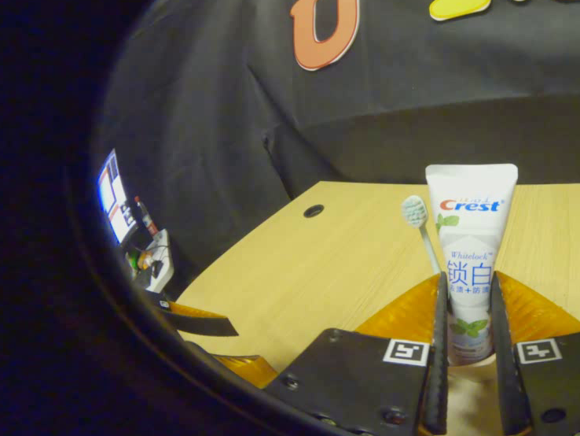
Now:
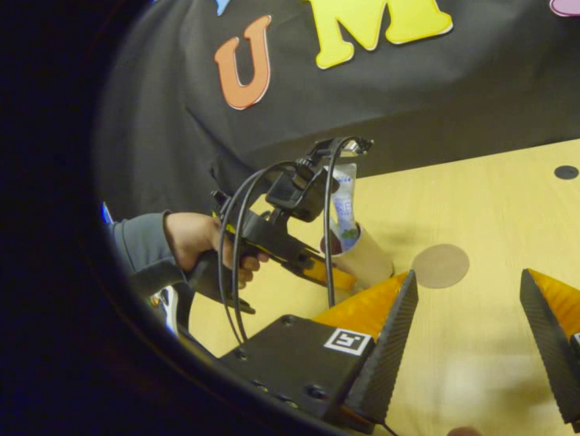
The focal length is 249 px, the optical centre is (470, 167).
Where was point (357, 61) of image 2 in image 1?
[494, 14]
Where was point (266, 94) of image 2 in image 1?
[350, 50]
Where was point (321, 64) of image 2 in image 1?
[436, 14]
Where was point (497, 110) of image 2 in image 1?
out of view
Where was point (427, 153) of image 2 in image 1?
[577, 164]
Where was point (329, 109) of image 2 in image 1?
[442, 77]
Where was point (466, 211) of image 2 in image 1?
out of view
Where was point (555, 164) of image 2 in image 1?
out of view
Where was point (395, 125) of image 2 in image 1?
[543, 115]
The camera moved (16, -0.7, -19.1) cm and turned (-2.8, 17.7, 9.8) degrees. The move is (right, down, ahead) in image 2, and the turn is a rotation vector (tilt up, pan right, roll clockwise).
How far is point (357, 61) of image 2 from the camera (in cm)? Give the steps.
Match in image 1: (494, 14)
Lens distortion: too large to triangulate
Estimated depth ≈ 49.6 cm
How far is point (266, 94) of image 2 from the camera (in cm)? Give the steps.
Match in image 1: (350, 50)
Lens distortion: too large to triangulate
Estimated depth ≈ 51.9 cm
